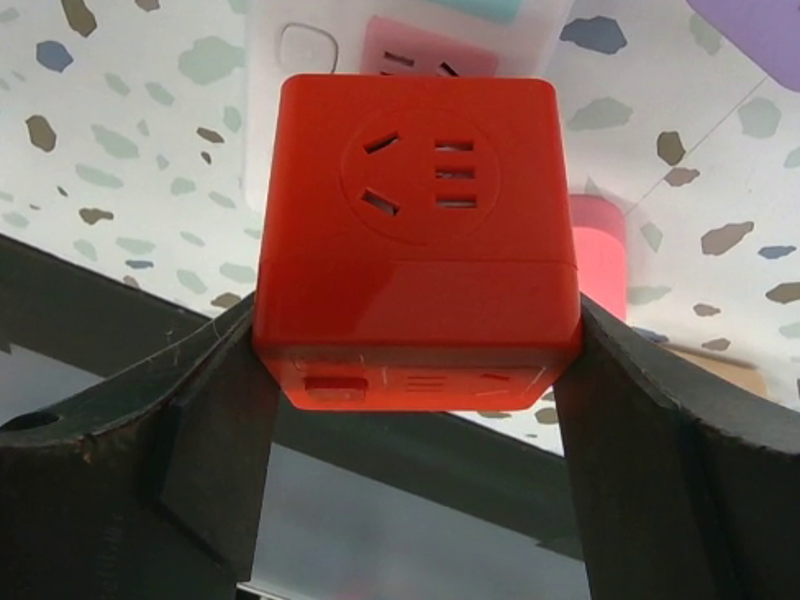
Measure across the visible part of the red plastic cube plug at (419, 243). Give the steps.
Actual size ~ 5.7 cm
Edge pixels: (263, 243), (571, 243)
Size in the image = 571 - 263 = 308 px
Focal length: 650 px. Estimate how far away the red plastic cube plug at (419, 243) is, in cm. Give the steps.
Distance = focal length * actual size / size in the image = 650 * 5.7 / 308 = 12.0 cm
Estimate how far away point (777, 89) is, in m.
0.183
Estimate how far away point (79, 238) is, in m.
0.311
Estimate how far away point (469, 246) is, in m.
0.119
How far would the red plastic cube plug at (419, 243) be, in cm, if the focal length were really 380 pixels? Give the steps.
Distance = focal length * actual size / size in the image = 380 * 5.7 / 308 = 7.0 cm
